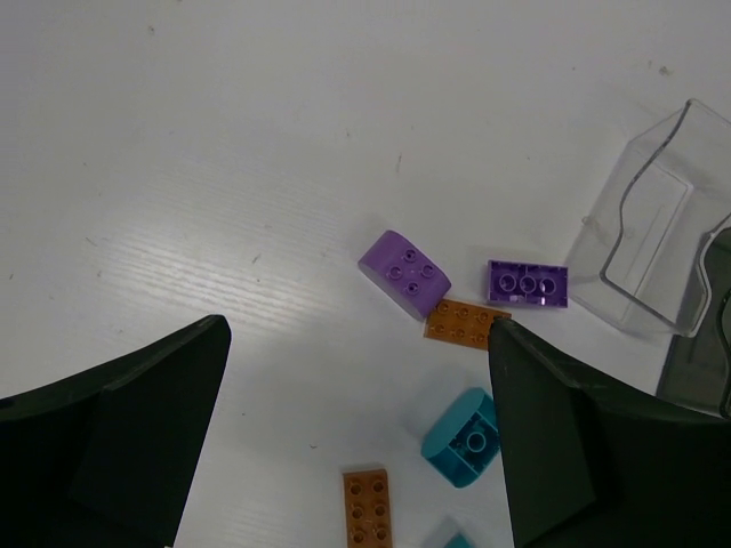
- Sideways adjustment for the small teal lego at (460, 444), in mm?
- Right 69 mm
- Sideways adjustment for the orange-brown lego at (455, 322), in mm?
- Right 72 mm
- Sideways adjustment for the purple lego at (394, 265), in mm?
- Right 24 mm
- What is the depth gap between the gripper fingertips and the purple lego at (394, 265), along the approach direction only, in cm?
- ~11.5 cm
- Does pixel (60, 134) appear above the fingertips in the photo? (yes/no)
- Yes
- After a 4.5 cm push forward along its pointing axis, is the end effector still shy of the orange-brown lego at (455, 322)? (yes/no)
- Yes
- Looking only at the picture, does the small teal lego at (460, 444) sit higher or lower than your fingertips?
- Lower
